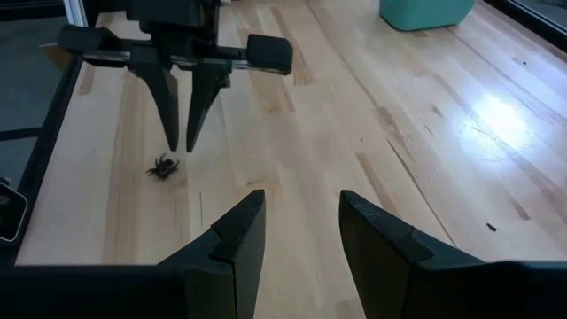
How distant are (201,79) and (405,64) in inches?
12.46

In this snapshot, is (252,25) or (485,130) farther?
(252,25)

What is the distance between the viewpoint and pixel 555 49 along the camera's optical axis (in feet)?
1.479

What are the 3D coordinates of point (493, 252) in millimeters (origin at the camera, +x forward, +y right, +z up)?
(243, 182, -81)

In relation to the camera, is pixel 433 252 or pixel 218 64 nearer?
pixel 433 252

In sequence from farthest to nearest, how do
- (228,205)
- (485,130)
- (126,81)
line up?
1. (126,81)
2. (485,130)
3. (228,205)

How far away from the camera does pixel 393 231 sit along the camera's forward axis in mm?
73

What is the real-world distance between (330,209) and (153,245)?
0.159 m

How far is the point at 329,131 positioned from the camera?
0.334m

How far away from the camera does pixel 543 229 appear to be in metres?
0.257

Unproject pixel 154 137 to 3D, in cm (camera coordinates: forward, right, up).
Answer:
(32.6, -14.2, 2.2)

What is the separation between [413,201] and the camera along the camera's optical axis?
0.275 m

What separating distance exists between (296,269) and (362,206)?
0.537 feet

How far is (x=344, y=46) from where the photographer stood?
1.483 ft

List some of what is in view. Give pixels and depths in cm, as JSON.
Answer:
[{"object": "black spider trinket", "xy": [163, 167], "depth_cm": 29.6}]

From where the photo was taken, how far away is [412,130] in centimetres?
33.6

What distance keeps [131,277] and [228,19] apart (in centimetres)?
54.5

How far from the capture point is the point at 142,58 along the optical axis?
0.231m
